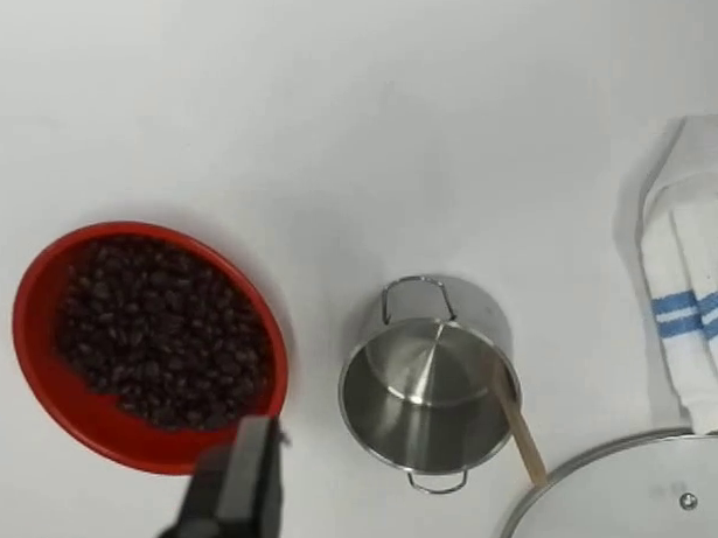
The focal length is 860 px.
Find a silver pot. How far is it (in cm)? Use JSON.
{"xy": [419, 397], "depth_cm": 52.0}
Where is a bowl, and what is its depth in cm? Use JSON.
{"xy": [154, 449], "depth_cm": 53.7}
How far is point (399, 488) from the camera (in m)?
0.569
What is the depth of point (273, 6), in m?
0.433
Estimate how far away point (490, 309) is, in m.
0.472
